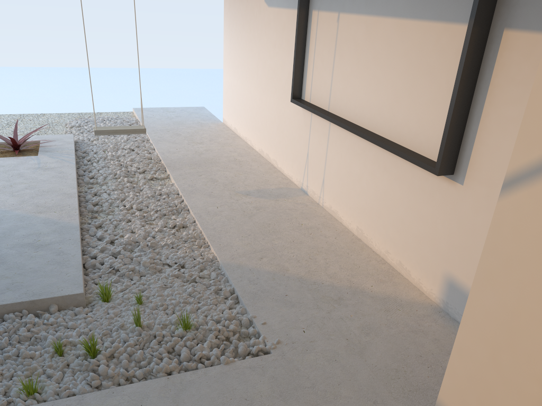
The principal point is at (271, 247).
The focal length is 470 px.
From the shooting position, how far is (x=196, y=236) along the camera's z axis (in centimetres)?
339

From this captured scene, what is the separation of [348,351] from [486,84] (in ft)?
4.74

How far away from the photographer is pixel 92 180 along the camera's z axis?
424 centimetres

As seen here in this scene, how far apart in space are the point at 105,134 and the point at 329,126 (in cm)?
209

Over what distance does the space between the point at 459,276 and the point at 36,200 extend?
3064 millimetres

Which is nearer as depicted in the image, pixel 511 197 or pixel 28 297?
pixel 511 197

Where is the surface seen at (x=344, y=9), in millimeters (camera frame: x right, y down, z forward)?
(510, -1643, 3231)

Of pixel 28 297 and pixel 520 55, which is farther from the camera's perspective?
pixel 28 297

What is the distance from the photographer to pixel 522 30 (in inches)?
78.9

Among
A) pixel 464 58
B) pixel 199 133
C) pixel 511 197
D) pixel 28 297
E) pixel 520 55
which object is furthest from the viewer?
pixel 199 133

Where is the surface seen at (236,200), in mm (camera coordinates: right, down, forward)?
(-290, -395, 3970)

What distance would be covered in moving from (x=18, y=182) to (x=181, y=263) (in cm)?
186

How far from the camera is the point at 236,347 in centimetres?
232

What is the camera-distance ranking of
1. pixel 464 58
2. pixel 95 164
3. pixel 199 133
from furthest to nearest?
pixel 199 133, pixel 95 164, pixel 464 58

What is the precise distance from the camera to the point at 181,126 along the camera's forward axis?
612 centimetres

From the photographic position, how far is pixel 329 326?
8.16 ft

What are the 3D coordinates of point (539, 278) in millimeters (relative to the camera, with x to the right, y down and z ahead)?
(651, 77, 1134)

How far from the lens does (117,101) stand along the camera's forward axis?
10.6 m

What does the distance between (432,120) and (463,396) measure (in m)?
1.64

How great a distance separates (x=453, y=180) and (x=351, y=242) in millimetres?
1036

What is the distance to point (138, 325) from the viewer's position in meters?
2.37

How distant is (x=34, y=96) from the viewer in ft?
34.6

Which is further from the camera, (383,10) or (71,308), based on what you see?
(383,10)
